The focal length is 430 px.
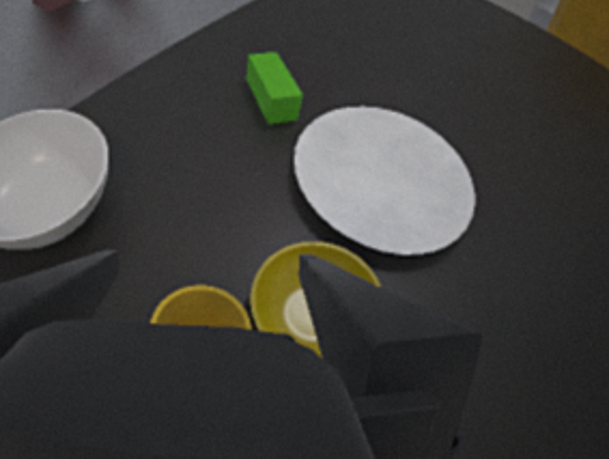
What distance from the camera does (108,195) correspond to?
404mm

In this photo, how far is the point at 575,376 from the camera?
14.91 inches

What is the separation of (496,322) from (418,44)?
0.50 meters

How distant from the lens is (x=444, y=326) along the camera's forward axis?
7.9 centimetres

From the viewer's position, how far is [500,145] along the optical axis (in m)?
0.56

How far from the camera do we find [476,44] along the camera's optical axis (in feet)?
2.40

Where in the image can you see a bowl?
(29, 179)

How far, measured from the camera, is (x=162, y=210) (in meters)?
0.41

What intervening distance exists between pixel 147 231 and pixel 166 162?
9.1cm

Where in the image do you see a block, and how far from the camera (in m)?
(274, 87), 0.483 m

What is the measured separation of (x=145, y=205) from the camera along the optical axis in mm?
406

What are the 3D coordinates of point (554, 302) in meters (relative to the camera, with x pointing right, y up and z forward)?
(0.283, -0.088, 0.426)

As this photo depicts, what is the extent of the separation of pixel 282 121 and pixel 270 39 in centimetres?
19.3

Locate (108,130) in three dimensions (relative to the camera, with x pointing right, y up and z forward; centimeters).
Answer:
(-22.8, 11.4, 45.3)

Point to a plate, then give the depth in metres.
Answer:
(384,179), 0.476 metres

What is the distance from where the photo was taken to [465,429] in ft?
1.10
